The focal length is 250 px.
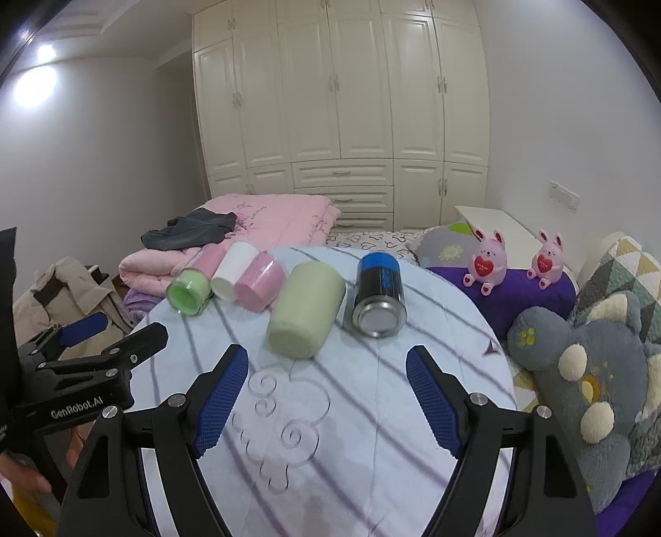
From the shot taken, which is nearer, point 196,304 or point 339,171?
point 196,304

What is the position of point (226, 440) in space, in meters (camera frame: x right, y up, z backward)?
(-0.099, -0.155, -0.202)

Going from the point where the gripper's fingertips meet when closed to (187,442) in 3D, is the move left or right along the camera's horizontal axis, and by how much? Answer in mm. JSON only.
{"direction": "left", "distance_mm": 42}

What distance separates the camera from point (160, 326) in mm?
145

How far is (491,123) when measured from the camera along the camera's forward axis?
1381mm

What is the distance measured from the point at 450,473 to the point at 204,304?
404mm

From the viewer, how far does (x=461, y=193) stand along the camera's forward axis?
178.4cm

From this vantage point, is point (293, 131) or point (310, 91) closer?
point (310, 91)

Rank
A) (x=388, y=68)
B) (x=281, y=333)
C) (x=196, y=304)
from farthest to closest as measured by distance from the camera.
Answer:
(x=388, y=68)
(x=196, y=304)
(x=281, y=333)

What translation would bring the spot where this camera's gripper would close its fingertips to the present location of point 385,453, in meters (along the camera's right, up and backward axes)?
(0.051, -0.115, -0.056)

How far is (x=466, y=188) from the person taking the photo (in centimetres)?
175.1

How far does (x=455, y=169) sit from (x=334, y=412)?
2.052m

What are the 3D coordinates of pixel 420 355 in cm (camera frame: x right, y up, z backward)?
(4.1, -3.1, -10.3)

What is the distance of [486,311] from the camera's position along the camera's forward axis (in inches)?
23.77

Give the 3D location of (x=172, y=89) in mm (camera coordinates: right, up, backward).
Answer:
(-2059, 2605, -2190)

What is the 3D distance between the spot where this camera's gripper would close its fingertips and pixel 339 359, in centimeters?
16.8

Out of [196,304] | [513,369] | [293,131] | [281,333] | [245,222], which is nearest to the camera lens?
[281,333]

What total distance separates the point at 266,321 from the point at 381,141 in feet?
5.983

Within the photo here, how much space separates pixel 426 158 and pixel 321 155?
824 mm

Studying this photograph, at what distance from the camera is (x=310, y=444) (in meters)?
0.200

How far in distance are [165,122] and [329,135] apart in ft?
7.720

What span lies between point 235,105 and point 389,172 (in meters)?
1.404

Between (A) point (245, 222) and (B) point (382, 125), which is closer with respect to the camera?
(A) point (245, 222)

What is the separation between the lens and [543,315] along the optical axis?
1.672 feet

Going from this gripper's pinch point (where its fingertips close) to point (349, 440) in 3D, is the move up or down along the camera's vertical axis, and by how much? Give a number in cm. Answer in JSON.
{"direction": "down", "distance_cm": 10.8}

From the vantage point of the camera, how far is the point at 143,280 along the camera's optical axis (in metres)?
1.007

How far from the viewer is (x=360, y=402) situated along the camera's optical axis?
0.775ft
